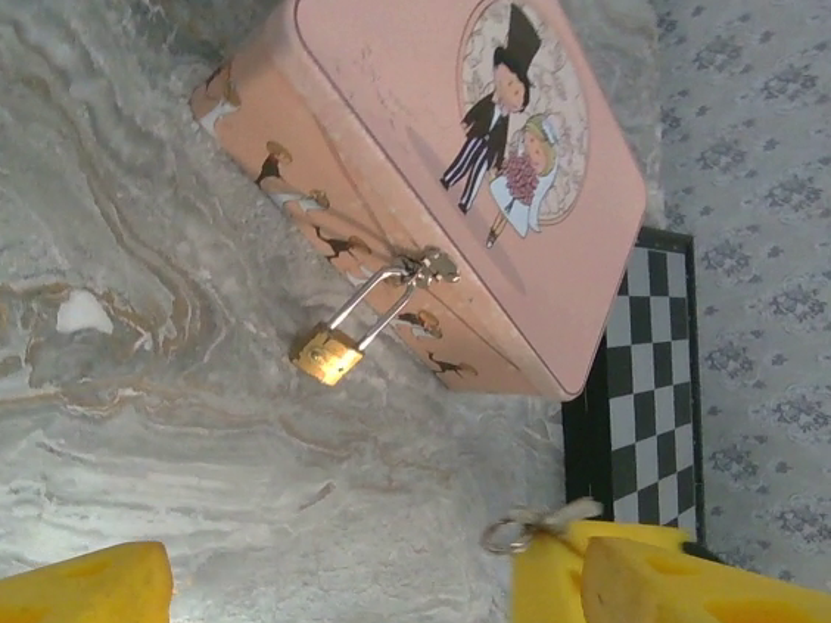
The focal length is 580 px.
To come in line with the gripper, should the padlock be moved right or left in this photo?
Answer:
right
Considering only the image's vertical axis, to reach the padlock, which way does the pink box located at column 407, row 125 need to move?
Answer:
down
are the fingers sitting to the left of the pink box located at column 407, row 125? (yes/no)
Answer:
yes
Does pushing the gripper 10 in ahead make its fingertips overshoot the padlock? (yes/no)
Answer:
yes
